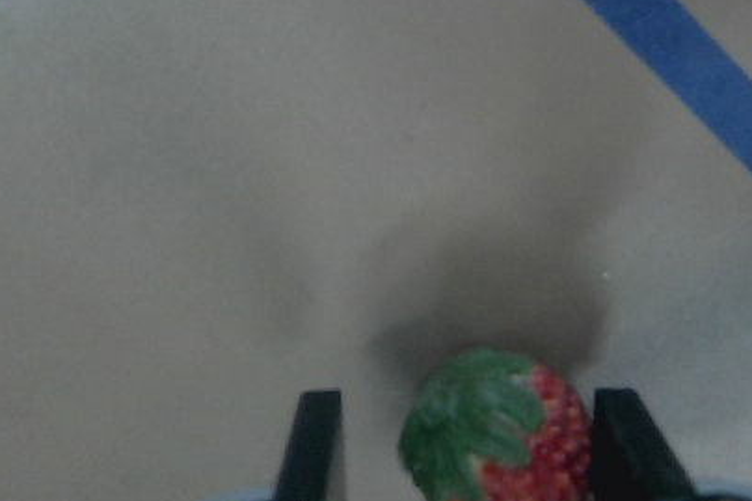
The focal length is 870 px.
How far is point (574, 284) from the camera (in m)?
0.150
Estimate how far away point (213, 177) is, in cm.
14.7
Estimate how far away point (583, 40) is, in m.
0.132
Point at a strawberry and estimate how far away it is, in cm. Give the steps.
Pixel: (496, 433)
Edge pixels: (399, 449), (589, 449)
Apparent size = 589 - 399 = 190 px
True size ≈ 3.2 cm
Distance = focal length × true size / apparent size = 870 × 3.2 / 190 = 14.7 cm
